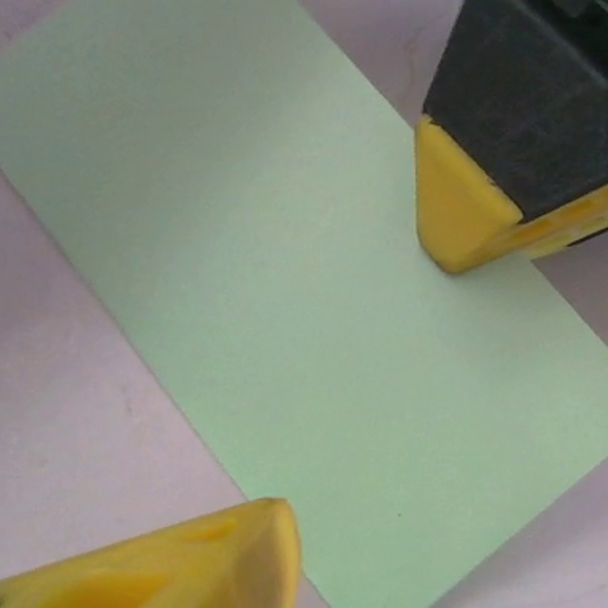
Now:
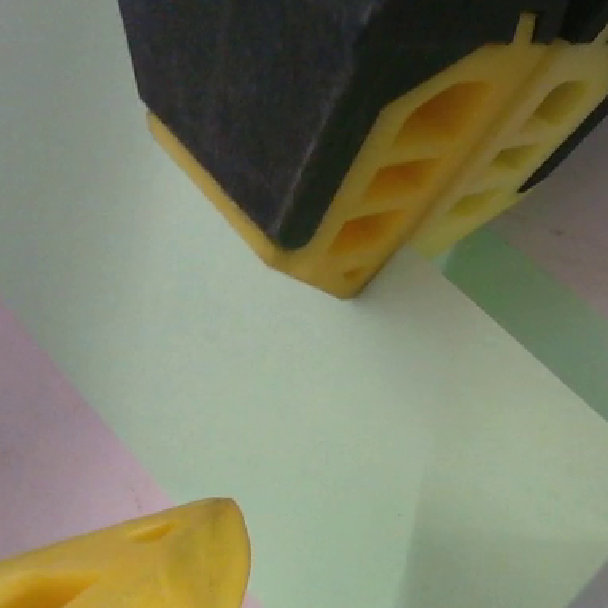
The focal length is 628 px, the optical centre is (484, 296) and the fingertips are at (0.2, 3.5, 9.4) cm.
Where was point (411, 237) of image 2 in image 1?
[528, 245]
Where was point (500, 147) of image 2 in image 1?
[603, 214]
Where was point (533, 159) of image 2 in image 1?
[594, 228]
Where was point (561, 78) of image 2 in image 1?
out of view
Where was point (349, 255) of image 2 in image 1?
[510, 241]
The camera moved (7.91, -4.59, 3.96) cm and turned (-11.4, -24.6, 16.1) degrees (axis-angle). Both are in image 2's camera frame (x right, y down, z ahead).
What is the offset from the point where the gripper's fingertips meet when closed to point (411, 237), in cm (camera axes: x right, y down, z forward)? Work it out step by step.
Same point in image 1: (528, 245)
Lens distortion: small
Corrected for the turn = (528, 245) rotated by (11.4, 24.6, -16.1) degrees = (792, 45)
Disparity in x = 792 − 411 = 381 px
Pixels from centre = 792 − 484 = 308 px
Depth = (focal length × move right − pixels from centre × move ahead) / disparity = (628 × 7.91 − 308 × 3.96) / 381 = (4967.48 − 1219.68) / 381 = 3747.8 / 381 = 9.8 cm
Right of the camera = (x − centre x) × depth / focal length = (411 − 484) × 9.8 / 628 = -1.1 cm
Down from the camera = (y − centre y) × depth / focal length = (237 − 296) × 9.8 / 628 = -0.9 cm
Offset = (right, down, depth) − fingertips = (-1.1, -0.9, 9.8) − (0.2, 3.5, 9.4) = (-1.3, -4.4, 0.4) cm
Between the fingers? no
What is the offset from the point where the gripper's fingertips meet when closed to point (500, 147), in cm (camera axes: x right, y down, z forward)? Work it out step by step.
Same point in image 1: (603, 214)
Lens distortion: small
Corrected for the turn = (603, 214) rotated by (11.4, 24.6, -16.1) degrees = (885, -32)
Disparity in x = 885 − 500 = 385 px
Pixels from centre = 885 − 484 = 401 px
Depth = (focal length × move right − pixels from centre × move ahead) / disparity = (628 × 7.91 − 401 × 3.96) / 385 = (4967.48 − 1587.96) / 385 = 3379.52 / 385 = 8.8 cm
Right of the camera = (x − centre x) × depth / focal length = (500 − 484) × 8.8 / 628 = 0.2 cm
Down from the camera = (y − centre y) × depth / focal length = (147 − 296) × 8.8 / 628 = -2.1 cm
Offset = (right, down, depth) − fingertips = (0.2, -2.1, 8.8) − (0.2, 3.5, 9.4) = (0.0, -5.6, -0.6) cm
Between the fingers? no
